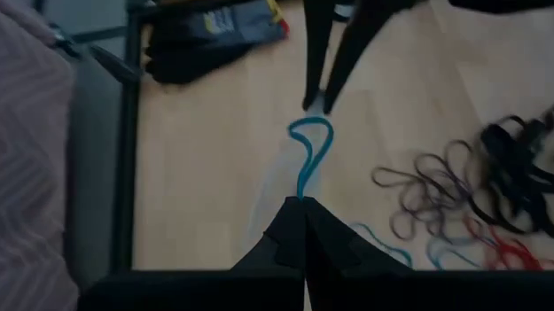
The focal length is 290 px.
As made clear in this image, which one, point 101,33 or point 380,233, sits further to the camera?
point 101,33

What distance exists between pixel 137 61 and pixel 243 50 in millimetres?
169

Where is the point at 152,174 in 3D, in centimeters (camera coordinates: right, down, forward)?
(-17.2, 2.6, 39.3)

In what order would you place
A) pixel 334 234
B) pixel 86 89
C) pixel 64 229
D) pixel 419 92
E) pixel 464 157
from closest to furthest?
1. pixel 334 234
2. pixel 464 157
3. pixel 419 92
4. pixel 64 229
5. pixel 86 89

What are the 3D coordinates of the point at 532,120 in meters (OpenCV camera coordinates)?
(0.314, -0.044, 0.349)

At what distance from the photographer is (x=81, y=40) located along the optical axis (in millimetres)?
1446

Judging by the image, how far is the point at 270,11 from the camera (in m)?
0.45

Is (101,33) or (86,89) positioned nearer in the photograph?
(86,89)

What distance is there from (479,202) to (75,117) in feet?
4.67

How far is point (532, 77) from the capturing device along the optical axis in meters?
0.39

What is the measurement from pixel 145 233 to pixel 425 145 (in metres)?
0.38

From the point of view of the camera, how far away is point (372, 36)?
0.15 m

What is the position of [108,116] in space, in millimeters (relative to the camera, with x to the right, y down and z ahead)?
(-711, -164, 1206)

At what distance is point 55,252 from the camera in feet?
3.06

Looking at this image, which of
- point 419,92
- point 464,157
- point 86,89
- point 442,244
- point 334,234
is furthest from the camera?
point 86,89

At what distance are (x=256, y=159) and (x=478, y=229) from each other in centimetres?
27.9

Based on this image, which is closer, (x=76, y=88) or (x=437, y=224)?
(x=437, y=224)

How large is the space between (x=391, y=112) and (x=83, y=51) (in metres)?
1.55

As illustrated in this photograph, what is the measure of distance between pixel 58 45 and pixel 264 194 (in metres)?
1.44

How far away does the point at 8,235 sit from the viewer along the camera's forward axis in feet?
2.69

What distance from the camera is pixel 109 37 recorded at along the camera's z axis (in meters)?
1.43

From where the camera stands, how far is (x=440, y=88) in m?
0.40

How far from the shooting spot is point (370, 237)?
0.34 m
